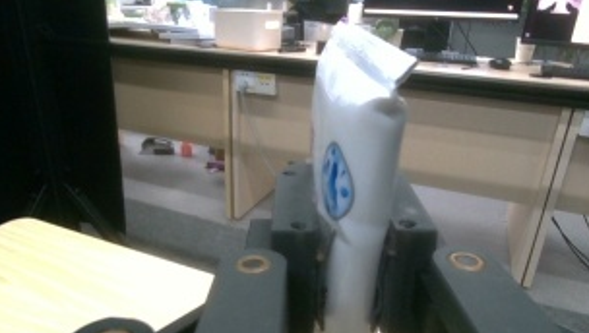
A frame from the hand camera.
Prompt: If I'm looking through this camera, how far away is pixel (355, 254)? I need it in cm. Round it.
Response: ~8 centimeters

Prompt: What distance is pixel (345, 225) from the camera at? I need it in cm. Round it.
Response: ~8 centimeters

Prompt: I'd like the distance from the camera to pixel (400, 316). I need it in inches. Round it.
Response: ~3 inches

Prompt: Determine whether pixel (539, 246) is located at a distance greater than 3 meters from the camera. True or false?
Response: False

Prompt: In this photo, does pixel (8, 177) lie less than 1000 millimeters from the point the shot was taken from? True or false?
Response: False

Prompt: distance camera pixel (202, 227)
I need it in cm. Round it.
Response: ~186 centimeters

